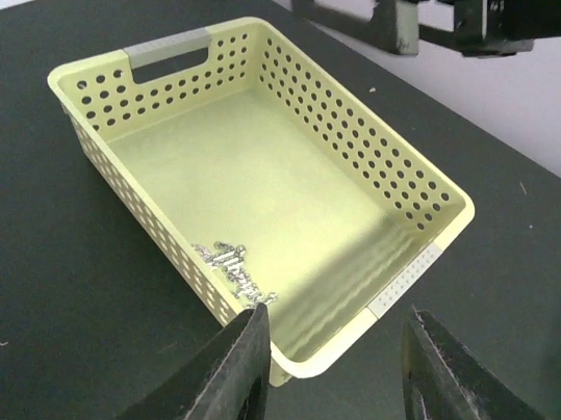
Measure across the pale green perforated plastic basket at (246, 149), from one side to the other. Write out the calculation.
Physical size: about 21.2 cm
Edge pixels: (159, 246), (343, 88)
Apparent size = sqrt((343 - 159)^2 + (246 - 88)^2) = 243 px
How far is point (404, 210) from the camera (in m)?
0.40
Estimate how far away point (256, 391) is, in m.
0.08
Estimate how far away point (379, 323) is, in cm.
34.4
